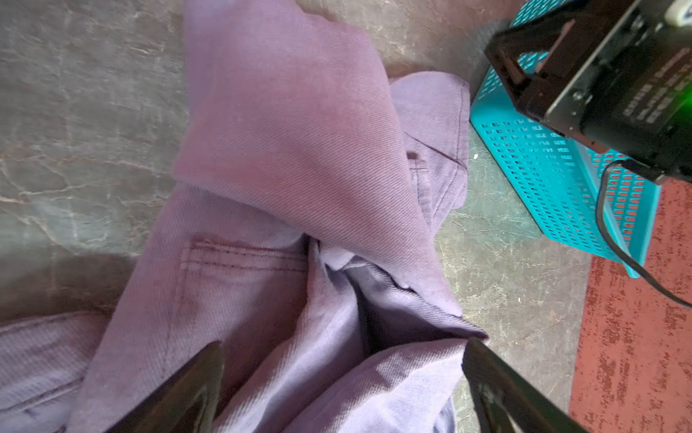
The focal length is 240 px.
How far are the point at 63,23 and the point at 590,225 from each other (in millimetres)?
518

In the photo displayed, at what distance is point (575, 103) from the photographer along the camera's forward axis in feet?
0.454

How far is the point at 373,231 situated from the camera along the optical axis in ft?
0.422

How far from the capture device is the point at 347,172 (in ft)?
0.422

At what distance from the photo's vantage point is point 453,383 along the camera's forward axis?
0.180 metres

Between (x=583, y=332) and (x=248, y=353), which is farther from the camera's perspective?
(x=583, y=332)

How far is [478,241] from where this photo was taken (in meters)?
0.326

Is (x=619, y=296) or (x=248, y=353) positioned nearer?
(x=248, y=353)

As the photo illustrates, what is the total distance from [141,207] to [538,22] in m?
0.286

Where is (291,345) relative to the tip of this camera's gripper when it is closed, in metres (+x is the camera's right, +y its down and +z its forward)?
(-0.024, 0.007, 0.022)

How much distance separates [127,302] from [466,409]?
0.398 meters

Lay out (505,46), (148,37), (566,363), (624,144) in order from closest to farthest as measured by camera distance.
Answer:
(624,144)
(148,37)
(505,46)
(566,363)

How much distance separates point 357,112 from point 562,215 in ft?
1.175

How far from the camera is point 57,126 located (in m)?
0.134

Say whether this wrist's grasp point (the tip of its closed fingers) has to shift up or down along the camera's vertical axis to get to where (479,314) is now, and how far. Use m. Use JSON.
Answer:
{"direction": "down", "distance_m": 0.077}

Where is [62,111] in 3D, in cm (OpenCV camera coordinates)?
(-15.7, -5.4, 13.5)

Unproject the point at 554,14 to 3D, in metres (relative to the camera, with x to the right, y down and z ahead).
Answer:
(0.135, -0.120, 0.155)

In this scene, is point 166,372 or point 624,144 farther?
point 624,144

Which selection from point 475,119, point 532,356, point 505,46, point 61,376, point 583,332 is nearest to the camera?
point 61,376

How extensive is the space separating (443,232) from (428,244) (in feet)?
0.527

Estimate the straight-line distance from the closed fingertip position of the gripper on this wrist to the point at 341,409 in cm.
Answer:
7.3

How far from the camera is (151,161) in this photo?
15.4cm

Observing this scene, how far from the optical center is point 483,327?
33.8 centimetres

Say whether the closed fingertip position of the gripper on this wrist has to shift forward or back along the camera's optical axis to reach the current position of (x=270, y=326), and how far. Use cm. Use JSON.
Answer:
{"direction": "forward", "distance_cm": 3.4}

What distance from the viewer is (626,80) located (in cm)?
12.5

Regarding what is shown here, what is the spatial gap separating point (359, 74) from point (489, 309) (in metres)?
0.344

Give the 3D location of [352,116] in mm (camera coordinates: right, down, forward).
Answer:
(5, -53, 139)
